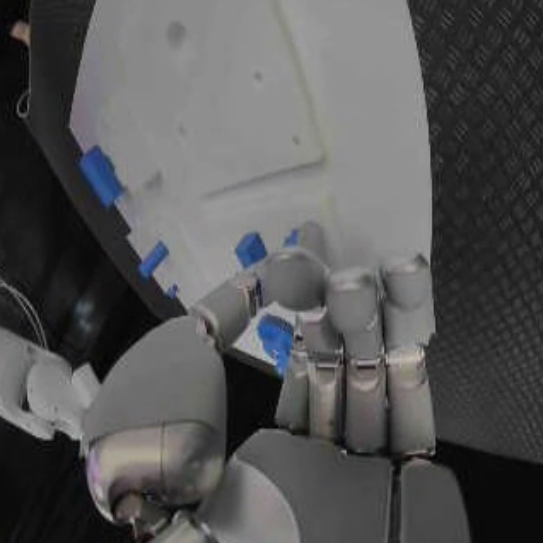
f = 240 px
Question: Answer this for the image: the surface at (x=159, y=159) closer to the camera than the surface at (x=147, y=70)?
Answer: no

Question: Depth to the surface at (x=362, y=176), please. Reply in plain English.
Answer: The surface at (x=362, y=176) is at a depth of 10.8 cm.

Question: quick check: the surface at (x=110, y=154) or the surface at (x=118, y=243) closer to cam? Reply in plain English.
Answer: Between the surface at (x=118, y=243) and the surface at (x=110, y=154), the nearer to the camera turns out to be the surface at (x=110, y=154).

